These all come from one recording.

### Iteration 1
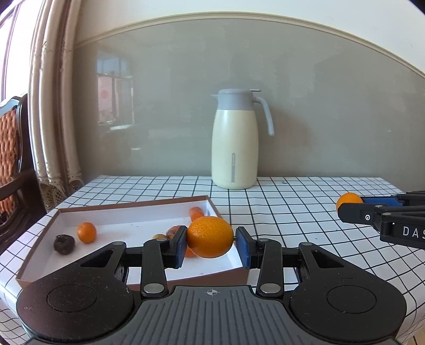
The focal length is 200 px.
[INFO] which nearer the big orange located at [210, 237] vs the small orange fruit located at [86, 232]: The big orange.
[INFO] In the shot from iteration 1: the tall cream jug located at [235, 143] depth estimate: 500 mm.
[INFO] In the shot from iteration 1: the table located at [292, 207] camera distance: 448 mm.

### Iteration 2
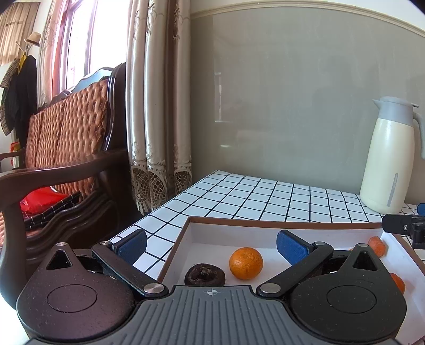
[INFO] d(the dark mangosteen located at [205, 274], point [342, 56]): 600 mm.
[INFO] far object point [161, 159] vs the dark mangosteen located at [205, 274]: Point [161, 159].
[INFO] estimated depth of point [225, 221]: 265 mm.

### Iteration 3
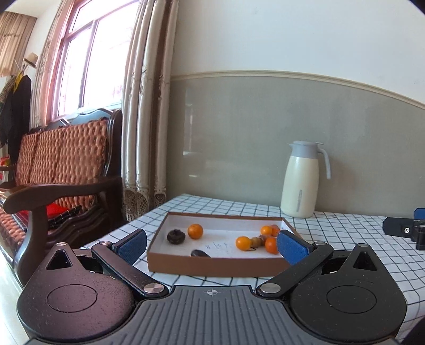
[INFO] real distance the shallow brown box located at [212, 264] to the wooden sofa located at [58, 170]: 1157 mm.
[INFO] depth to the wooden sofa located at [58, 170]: 957 mm.
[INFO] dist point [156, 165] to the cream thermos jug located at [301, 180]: 591 mm.
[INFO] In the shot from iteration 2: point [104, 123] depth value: 606 mm.
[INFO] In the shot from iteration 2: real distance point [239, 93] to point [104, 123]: 469 mm.
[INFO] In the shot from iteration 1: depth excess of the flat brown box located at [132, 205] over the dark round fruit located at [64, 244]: 111 mm.
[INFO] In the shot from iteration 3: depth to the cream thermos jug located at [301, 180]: 634 mm.
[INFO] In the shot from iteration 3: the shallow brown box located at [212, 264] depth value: 336 mm.
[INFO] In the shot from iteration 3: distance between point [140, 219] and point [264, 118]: 606 mm.
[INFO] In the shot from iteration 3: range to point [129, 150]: 794 mm.
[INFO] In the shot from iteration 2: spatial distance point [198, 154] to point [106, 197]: 363 mm.
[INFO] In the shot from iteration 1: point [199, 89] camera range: 582 mm.
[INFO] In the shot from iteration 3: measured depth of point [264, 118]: 767 mm.
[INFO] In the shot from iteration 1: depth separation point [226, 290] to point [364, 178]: 549 mm.
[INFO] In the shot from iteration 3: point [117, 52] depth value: 1075 mm.
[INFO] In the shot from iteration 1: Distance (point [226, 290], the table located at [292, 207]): 430 mm.
